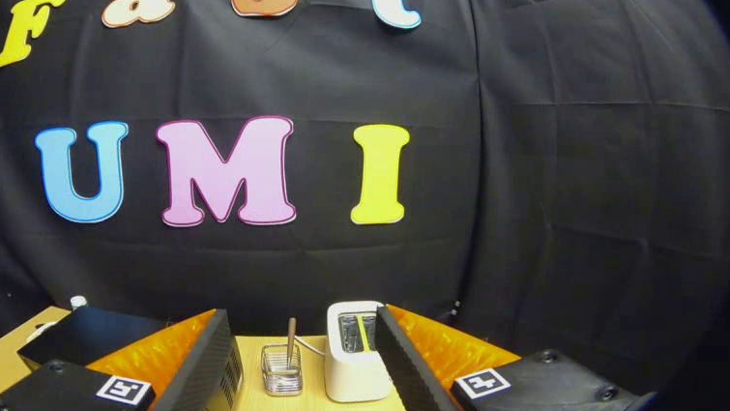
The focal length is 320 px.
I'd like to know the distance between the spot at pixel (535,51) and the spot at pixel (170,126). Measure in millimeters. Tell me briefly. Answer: About 1073mm apart.
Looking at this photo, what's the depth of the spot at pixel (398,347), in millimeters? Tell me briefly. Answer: Looks like 116mm.
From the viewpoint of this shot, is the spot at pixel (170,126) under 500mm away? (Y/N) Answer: N
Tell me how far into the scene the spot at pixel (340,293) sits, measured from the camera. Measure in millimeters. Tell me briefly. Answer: It's roughly 907mm from the lens.
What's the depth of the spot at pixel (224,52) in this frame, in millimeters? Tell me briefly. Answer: I'd estimate 672mm.
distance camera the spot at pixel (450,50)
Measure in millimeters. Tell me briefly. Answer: Roughly 886mm from the viewpoint.
